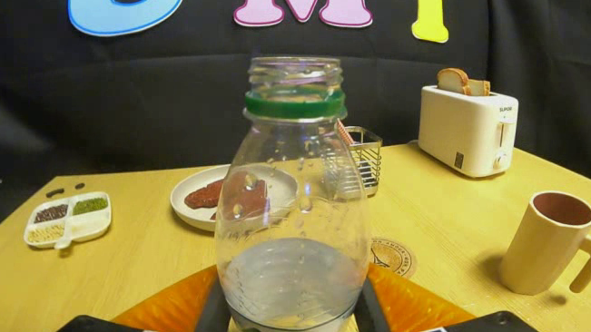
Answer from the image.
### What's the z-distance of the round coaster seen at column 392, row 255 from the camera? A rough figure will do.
29 cm

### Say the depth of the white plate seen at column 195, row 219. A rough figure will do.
35 cm

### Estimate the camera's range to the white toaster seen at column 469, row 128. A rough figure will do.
44 cm

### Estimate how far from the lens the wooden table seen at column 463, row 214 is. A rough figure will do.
36 cm

